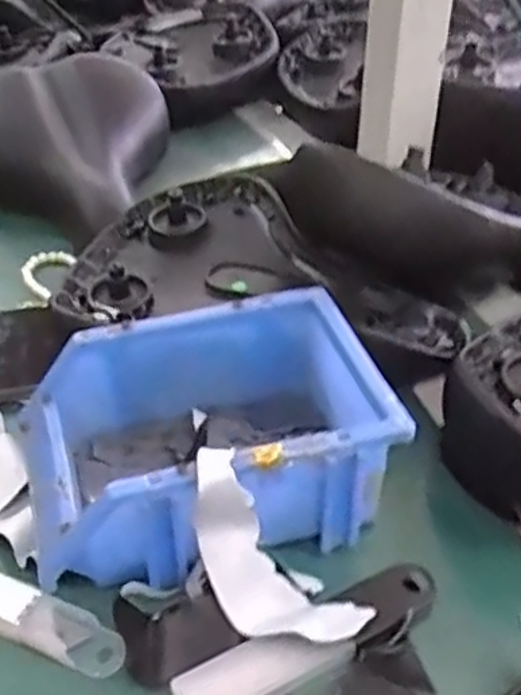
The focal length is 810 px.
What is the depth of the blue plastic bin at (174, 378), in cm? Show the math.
Endpoints: (31, 495), (415, 422)
Actual span ≈ 20.0 cm
Span in the image = √((415 - 31)² + (495 - 422)²) = 391 px
Distance from the camera = focal length × actual span / span in the image = 810 × 20.0 / 391 = 41.4 cm
